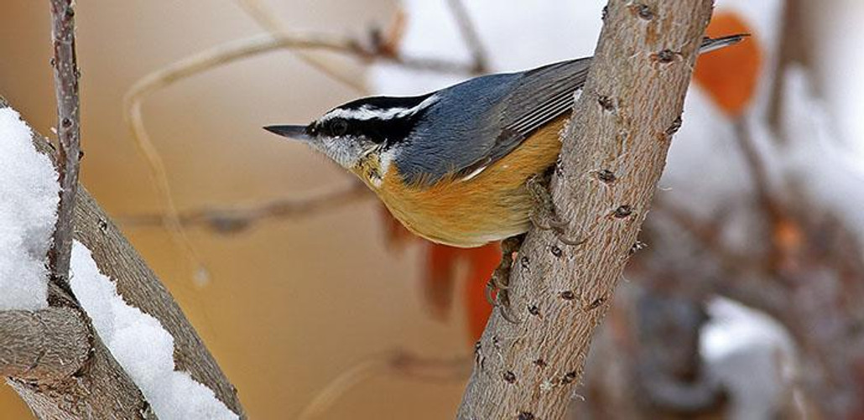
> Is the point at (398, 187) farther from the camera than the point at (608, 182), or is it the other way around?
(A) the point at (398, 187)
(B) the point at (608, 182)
(A)
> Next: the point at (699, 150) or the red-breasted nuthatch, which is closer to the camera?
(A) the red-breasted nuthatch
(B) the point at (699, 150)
(A)
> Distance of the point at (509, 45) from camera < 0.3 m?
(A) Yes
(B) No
(B)
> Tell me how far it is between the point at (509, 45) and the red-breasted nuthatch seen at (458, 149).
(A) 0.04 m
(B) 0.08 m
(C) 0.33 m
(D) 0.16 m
(D)
